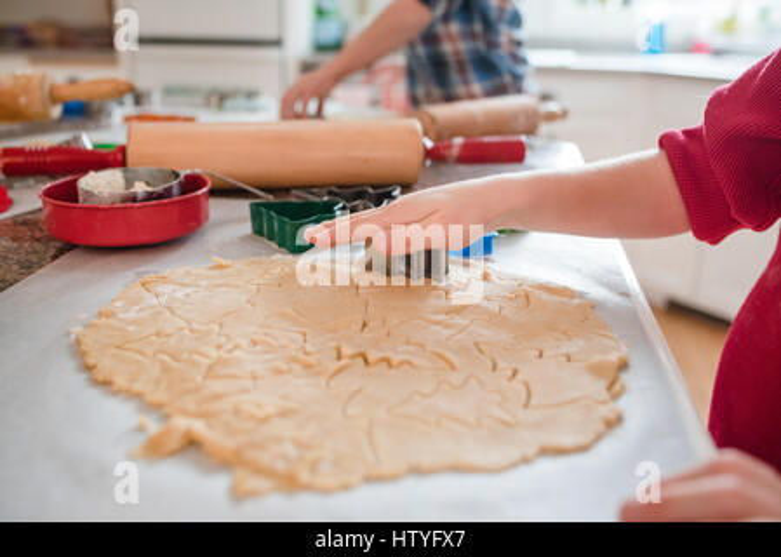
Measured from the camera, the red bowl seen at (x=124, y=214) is 761 millimeters away.
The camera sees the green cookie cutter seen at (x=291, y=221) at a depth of 773 millimeters.
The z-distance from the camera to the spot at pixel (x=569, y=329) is 653 millimeters.
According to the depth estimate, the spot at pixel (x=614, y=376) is 607 millimeters from the camera.
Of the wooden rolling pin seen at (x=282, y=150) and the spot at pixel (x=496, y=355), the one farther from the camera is the wooden rolling pin seen at (x=282, y=150).
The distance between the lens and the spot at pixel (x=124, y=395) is 594 millimeters.
